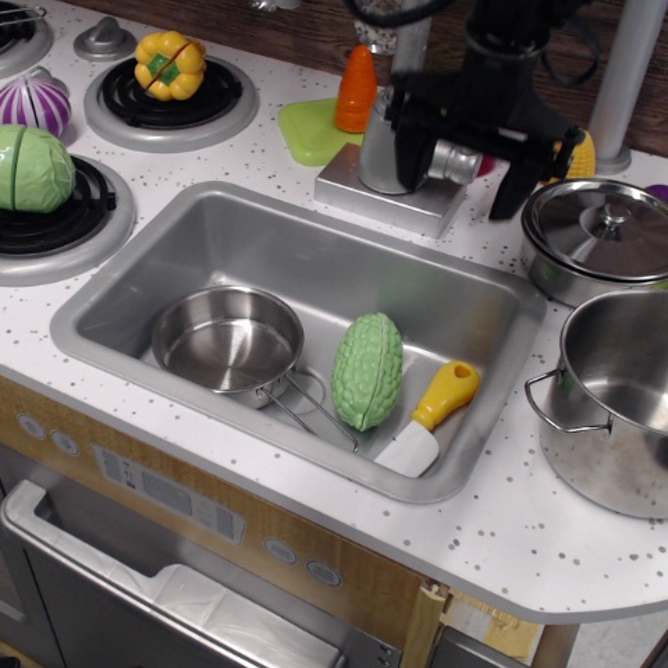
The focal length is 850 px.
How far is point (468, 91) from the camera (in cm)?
42.2
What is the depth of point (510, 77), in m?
0.40
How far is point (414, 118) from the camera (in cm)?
45.3
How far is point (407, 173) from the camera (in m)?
0.48
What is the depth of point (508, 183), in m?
0.45
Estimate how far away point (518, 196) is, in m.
0.46
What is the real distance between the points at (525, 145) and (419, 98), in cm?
6.1
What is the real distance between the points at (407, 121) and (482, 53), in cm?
6.8
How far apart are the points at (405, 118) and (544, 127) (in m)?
0.07
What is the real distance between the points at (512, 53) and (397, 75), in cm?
7.4
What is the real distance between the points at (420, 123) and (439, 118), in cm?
1.1
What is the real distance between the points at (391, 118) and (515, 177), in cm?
7.5
